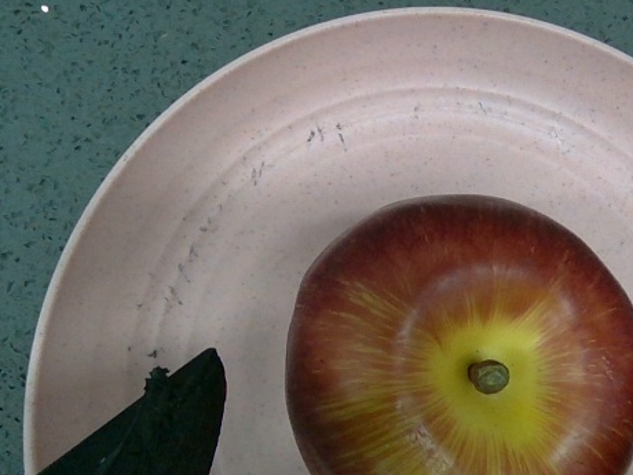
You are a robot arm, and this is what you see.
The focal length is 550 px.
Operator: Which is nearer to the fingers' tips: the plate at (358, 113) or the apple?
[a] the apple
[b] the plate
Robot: a
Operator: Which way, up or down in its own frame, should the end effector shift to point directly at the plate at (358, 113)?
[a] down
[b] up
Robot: b
